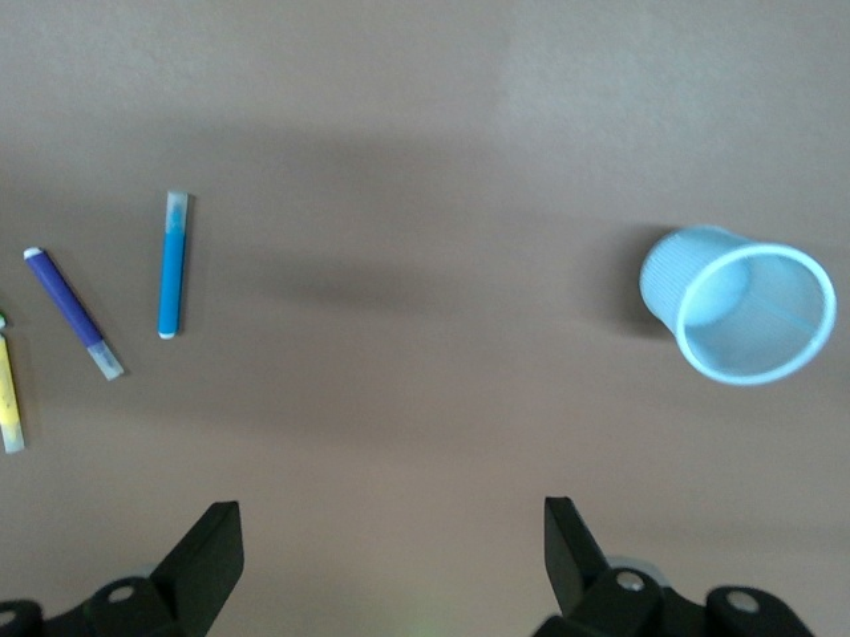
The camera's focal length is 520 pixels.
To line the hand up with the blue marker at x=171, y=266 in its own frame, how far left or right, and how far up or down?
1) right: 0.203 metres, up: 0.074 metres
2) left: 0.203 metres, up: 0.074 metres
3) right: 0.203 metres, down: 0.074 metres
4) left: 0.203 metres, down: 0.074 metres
2)
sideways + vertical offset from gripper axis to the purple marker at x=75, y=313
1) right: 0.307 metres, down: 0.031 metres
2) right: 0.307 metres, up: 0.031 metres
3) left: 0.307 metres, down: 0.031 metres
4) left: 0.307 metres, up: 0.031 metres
4)
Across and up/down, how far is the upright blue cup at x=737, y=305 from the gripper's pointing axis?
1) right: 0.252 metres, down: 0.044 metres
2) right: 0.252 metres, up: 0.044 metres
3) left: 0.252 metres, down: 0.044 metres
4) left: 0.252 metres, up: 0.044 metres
2)
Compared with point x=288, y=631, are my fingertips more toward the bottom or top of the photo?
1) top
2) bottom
1)
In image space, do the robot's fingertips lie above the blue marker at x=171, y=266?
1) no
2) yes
1)
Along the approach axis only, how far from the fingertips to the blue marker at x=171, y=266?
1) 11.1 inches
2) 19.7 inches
1)
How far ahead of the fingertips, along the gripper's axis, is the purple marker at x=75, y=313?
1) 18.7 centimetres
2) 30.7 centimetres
2)
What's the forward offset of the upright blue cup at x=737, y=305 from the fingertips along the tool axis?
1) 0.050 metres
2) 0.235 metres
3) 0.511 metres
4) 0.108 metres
2)
